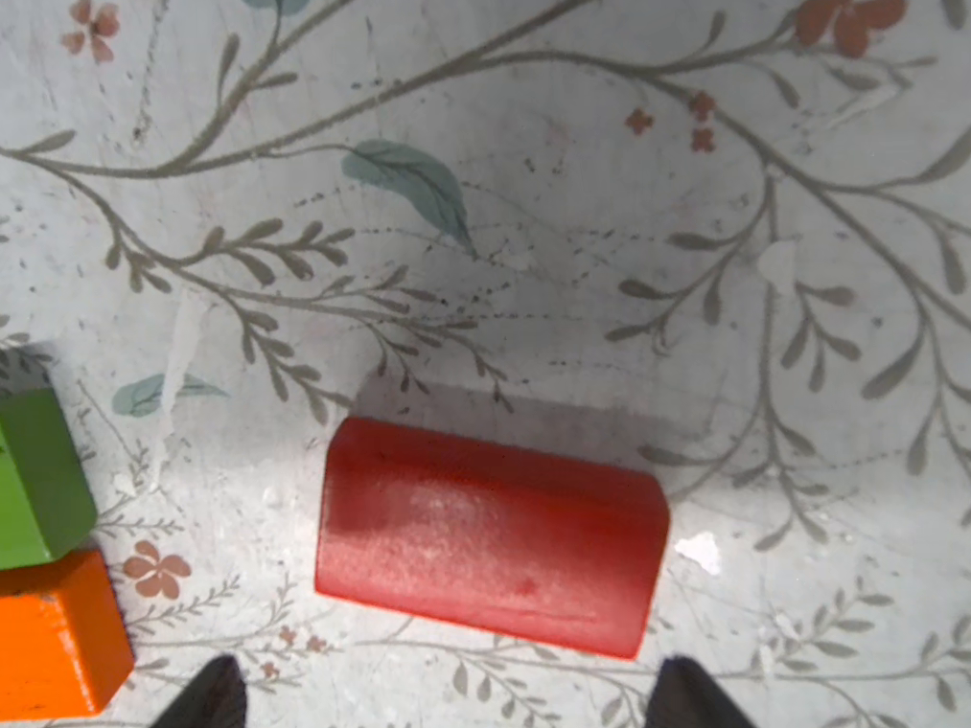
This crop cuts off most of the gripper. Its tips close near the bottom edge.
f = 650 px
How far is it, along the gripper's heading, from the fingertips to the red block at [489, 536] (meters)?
0.022 m from the fingertips.
